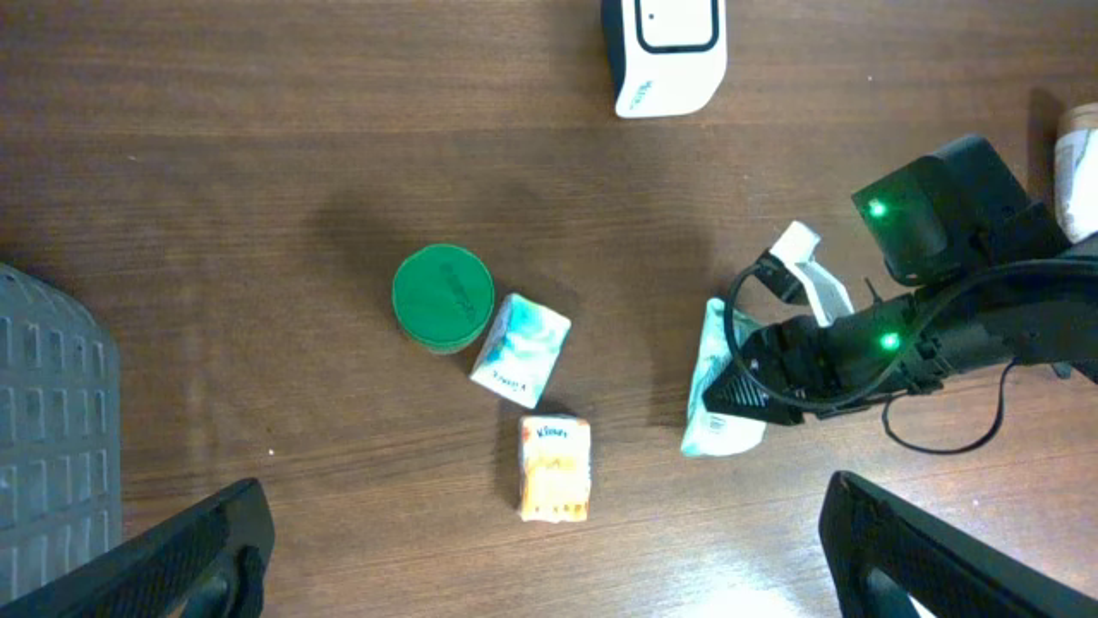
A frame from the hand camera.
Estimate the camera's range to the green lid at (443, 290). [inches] 14.3in
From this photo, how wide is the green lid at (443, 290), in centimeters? 6.6cm
